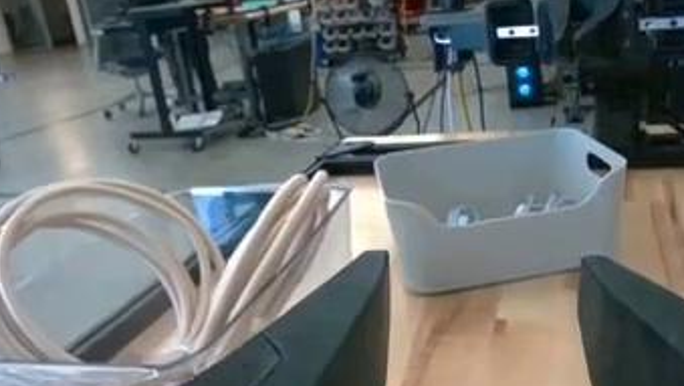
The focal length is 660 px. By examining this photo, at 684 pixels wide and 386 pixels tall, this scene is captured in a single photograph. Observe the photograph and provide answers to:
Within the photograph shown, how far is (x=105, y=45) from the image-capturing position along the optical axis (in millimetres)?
4015

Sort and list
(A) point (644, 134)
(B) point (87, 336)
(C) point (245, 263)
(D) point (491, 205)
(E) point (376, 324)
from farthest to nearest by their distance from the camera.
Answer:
(A) point (644, 134) > (D) point (491, 205) > (B) point (87, 336) > (C) point (245, 263) > (E) point (376, 324)

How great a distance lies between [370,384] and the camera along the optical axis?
89mm

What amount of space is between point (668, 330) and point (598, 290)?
0.75 inches

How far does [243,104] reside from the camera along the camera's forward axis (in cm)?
415.0

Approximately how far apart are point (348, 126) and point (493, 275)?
3.228 metres

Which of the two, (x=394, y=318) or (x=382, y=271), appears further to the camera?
(x=394, y=318)

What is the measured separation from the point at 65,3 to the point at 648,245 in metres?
5.431

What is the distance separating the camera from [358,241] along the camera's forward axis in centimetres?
51.5

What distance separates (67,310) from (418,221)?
0.820ft

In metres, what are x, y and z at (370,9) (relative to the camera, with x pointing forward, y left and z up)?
(3.865, -0.177, 1.095)

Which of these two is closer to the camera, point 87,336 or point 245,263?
point 245,263

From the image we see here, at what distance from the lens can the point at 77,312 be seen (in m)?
0.478

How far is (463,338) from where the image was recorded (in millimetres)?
374

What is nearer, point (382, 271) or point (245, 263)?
point (382, 271)

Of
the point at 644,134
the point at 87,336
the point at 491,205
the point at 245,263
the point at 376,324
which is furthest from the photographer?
the point at 644,134

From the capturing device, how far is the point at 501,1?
1.901 ft

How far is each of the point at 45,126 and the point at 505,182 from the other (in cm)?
448.9

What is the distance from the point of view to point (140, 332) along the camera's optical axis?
1.564 feet

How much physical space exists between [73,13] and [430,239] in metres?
5.282

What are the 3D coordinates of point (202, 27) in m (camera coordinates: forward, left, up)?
(3.901, 0.796, 0.967)

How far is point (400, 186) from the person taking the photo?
1.807 ft

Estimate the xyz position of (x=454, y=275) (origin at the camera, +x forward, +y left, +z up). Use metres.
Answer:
(0.430, -0.076, -0.055)
